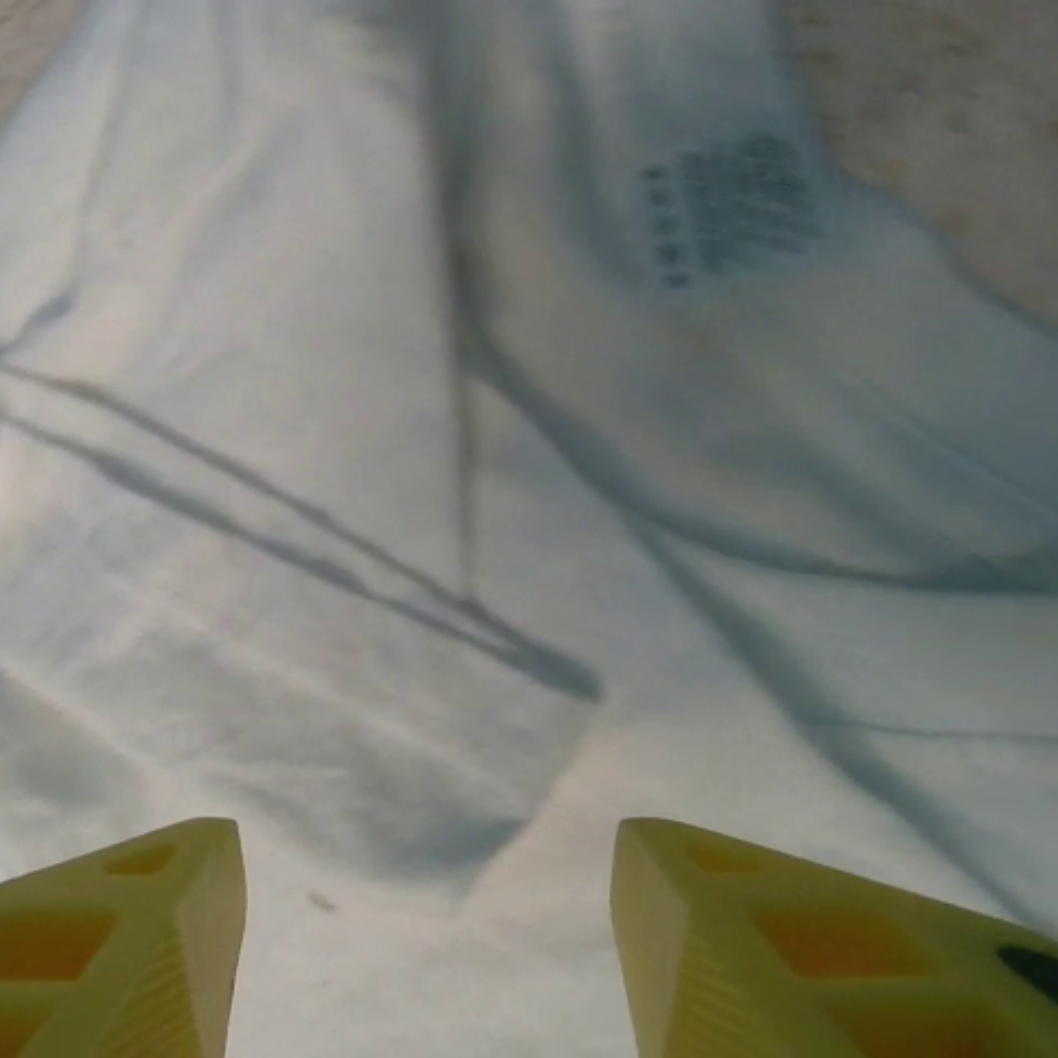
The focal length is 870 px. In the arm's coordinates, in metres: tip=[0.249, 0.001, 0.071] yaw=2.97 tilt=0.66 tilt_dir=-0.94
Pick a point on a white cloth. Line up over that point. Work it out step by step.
White cloth: at (350, 319)
Where the gripper would land: (600, 737)
Error right in the picture: about -0.049 m
Error up in the picture: about 0.076 m
Picture right, in the arm's axes = (cos(yaw), sin(yaw)) = (cos(2.97), sin(2.97)) = (-0.985, 0.171)
Picture up, in the arm's axes = (-sin(yaw), cos(yaw)) = (-0.171, -0.985)
Move = error right * picture right + error up * picture up = -0.049 * (-0.985, 0.171) + 0.076 * (-0.171, -0.985) = (0.035, -0.083) m
New position = tip + move = (0.249, 0.001) + (0.035, -0.083) = (0.284, -0.082) m
Distance to move = sqrt(0.035^2 + (-0.083)^2) = 0.090 m
Lined up to begin with (within 0.02 m)? 0.090 >= 0.02, so no
